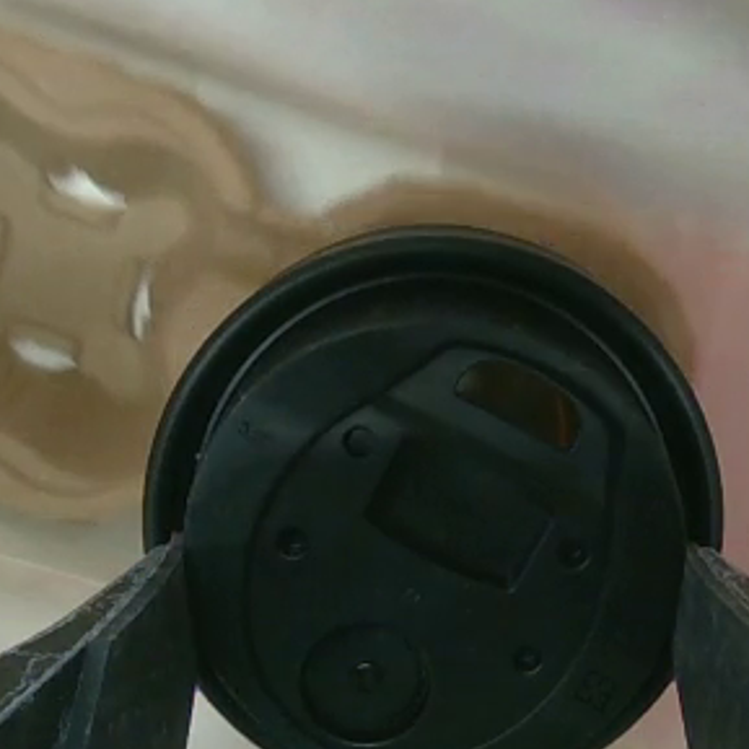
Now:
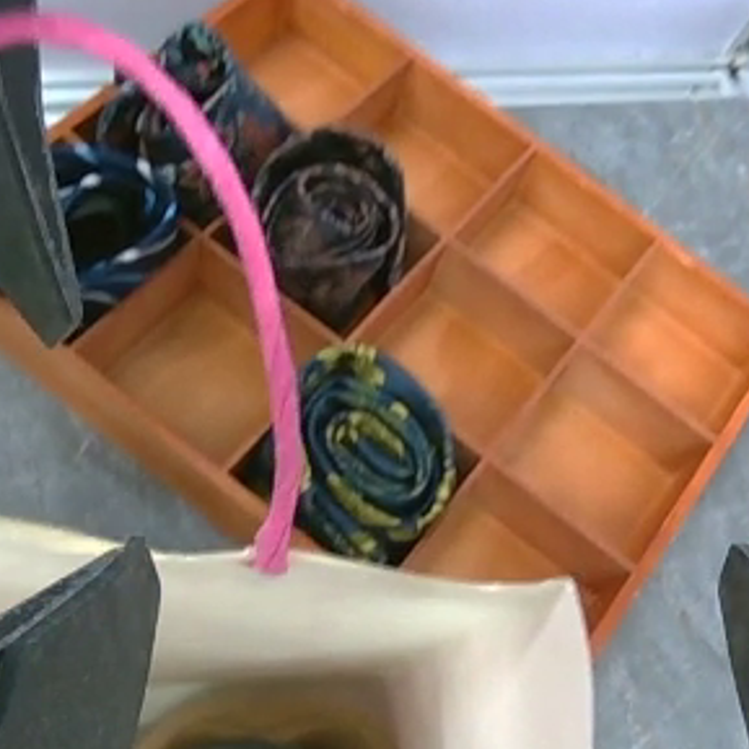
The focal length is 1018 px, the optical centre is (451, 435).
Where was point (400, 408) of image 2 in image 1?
out of view
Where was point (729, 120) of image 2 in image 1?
out of view
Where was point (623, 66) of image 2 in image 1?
out of view
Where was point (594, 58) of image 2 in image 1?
out of view
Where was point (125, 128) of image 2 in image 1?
out of view
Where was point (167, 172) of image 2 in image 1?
out of view
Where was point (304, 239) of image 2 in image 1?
out of view
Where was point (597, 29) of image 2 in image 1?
out of view
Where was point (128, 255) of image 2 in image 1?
out of view
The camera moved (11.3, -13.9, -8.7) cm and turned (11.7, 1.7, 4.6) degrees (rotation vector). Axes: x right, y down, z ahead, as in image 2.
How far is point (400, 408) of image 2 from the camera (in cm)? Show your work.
In image 1: out of view, so can't triangulate
Depth ≈ 44.7 cm
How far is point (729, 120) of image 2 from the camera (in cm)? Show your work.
In image 1: out of view, so can't triangulate
Depth ≈ 65.9 cm
